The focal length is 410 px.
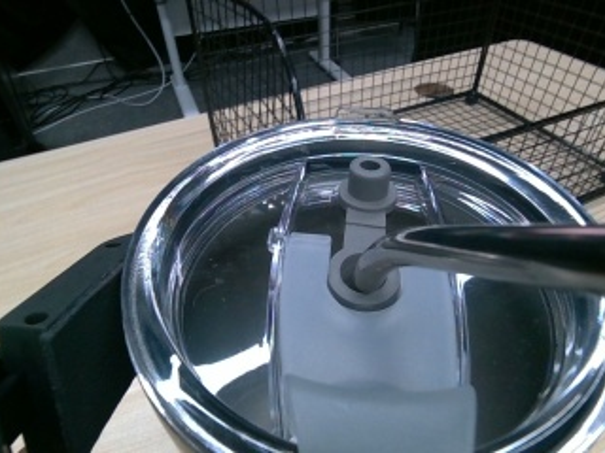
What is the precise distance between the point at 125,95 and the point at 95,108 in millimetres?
158

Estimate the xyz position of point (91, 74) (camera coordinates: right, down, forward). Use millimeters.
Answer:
(-1065, -772, 2115)

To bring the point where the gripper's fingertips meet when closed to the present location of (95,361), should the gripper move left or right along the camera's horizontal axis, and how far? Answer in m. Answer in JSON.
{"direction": "left", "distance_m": 0.050}

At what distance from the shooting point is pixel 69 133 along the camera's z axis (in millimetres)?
1724

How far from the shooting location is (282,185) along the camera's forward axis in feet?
0.377

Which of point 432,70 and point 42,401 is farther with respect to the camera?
point 432,70

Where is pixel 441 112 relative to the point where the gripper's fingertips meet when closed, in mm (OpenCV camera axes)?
(146, -139, 352)

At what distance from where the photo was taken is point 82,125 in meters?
1.773

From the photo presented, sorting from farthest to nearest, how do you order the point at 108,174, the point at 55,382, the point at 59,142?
the point at 59,142
the point at 108,174
the point at 55,382

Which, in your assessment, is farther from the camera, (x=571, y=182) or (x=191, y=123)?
(x=191, y=123)

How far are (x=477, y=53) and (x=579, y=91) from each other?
0.161 metres

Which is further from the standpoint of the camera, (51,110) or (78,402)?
(51,110)

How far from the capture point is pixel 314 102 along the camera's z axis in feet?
1.637

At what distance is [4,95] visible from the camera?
4.471 ft

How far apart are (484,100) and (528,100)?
0.062m

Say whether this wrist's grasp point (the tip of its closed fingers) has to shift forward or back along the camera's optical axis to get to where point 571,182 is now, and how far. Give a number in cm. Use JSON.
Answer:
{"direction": "forward", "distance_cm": 24.6}

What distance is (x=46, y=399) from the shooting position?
0.205ft

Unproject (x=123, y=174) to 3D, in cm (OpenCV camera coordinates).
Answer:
(-17.1, -5.0, 40.1)

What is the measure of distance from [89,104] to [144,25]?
0.437 m

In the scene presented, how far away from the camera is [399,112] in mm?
463

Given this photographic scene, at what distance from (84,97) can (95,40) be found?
29.7cm

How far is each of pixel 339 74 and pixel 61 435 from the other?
2.054m

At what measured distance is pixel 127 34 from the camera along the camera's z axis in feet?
6.300

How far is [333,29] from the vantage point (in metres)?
1.968

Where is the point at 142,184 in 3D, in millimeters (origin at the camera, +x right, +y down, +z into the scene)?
(-149, -40, 390)

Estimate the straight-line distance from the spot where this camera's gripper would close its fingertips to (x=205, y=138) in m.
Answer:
0.368

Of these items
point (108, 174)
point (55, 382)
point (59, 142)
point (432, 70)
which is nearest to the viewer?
point (55, 382)
